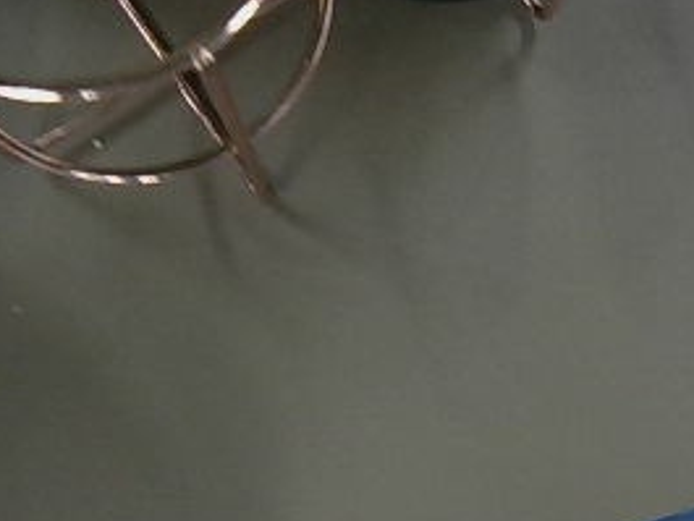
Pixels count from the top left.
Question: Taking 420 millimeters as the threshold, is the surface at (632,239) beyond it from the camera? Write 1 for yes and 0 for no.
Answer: 0

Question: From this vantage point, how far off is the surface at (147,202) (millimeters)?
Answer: 317 millimeters.

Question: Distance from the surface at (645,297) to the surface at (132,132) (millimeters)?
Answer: 139 millimeters.

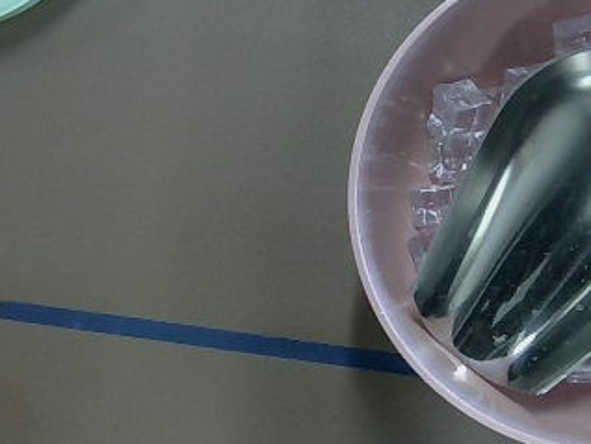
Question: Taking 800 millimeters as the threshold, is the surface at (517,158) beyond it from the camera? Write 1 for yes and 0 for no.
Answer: 0

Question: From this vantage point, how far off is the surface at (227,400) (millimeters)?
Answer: 436 millimeters.

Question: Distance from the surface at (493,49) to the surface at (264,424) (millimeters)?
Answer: 213 millimeters.

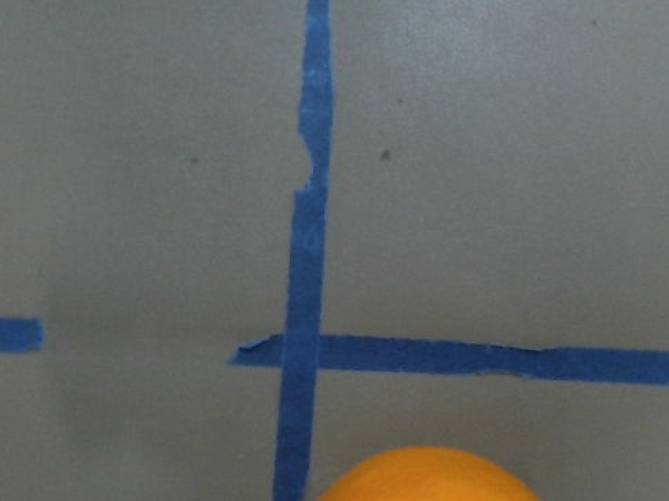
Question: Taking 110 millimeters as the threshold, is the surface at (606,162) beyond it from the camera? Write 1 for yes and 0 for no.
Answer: 1

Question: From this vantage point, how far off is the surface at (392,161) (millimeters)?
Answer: 182 millimeters.

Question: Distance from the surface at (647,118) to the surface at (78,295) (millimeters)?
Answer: 171 millimeters.

